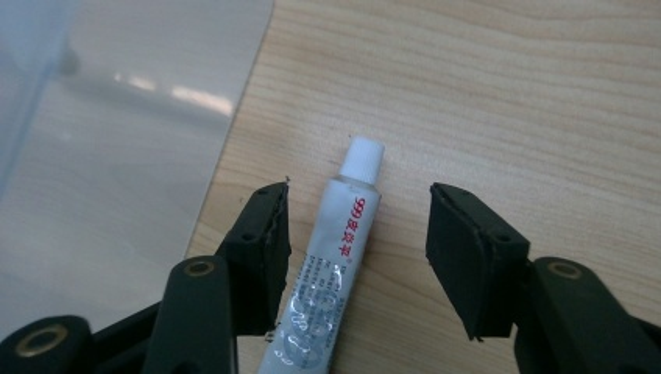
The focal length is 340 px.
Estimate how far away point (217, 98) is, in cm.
15.1
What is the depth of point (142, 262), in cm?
14.9
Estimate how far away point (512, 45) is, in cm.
14.2
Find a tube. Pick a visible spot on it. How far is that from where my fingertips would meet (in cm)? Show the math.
Where the fingertips would meet: at (356, 212), depth ≈ 11.2 cm
Tube: at (300, 351), depth ≈ 12.4 cm
Forward = object depth - fingertip depth = 12.4 - 11.2 = 1.2 cm
Right of the fingertips ≈ -2.0 cm
Down from the fingertips ≈ 5.2 cm
Total distance = √(forward² + right² + down²) = √(1.2² + (-2.0)² + 5.2²) = 5.7 cm
